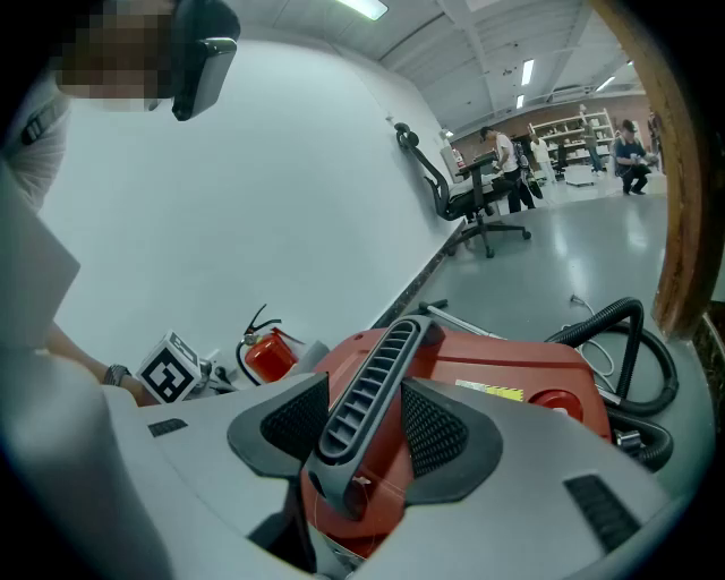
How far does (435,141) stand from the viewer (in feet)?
5.60

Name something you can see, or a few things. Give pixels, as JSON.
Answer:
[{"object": "red vacuum cleaner", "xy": [510, 375]}]

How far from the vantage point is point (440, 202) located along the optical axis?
3.718ft

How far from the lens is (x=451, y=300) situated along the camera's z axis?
2.882 feet

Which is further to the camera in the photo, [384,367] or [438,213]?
[438,213]

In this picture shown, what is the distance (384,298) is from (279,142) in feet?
3.00

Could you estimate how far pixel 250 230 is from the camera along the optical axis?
1.683 feet

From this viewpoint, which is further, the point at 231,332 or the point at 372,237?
the point at 372,237

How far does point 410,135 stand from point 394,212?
0.77 m

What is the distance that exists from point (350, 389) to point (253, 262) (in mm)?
585

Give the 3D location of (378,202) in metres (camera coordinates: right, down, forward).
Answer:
(0.080, -0.522, 0.935)

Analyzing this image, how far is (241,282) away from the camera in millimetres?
495

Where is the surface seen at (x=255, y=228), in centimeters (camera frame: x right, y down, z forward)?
(-38.7, -22.2, 52.4)

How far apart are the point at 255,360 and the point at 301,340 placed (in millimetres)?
218

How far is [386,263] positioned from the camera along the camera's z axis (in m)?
0.95

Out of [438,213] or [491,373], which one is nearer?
[491,373]

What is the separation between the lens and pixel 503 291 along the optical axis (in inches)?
28.62

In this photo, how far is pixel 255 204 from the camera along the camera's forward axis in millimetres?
519
